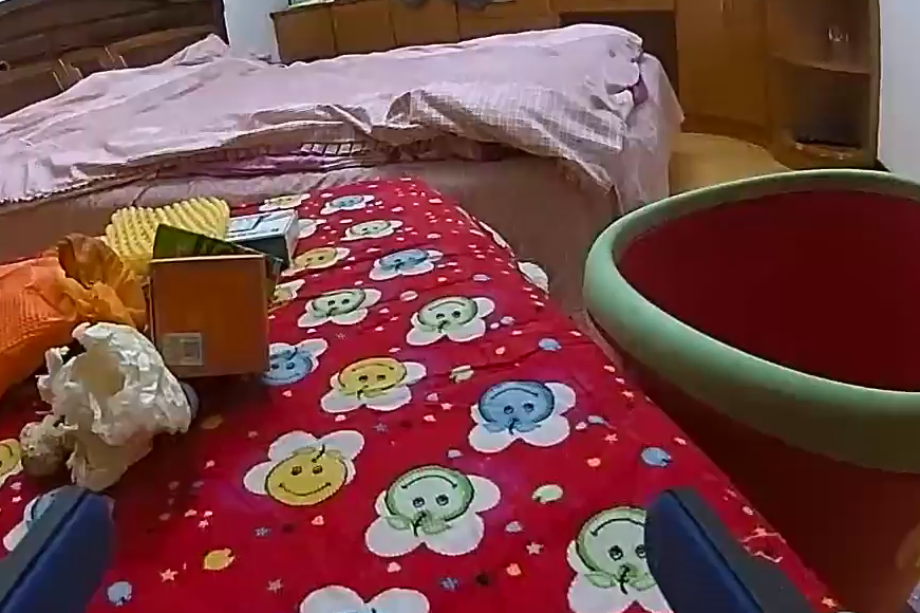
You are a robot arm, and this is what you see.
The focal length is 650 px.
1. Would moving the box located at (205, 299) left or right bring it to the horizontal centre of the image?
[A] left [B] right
[B]
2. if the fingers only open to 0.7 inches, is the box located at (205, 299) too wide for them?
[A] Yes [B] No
[A]
